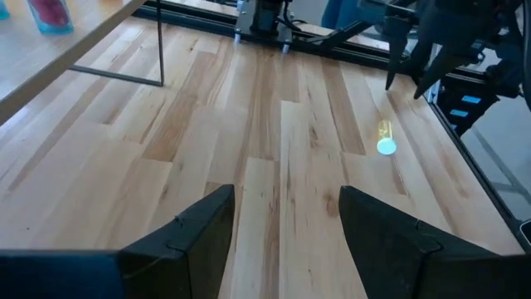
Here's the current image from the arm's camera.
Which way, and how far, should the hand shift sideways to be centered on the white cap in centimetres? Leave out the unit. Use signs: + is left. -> -18.0
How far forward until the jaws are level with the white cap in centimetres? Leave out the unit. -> 31.2
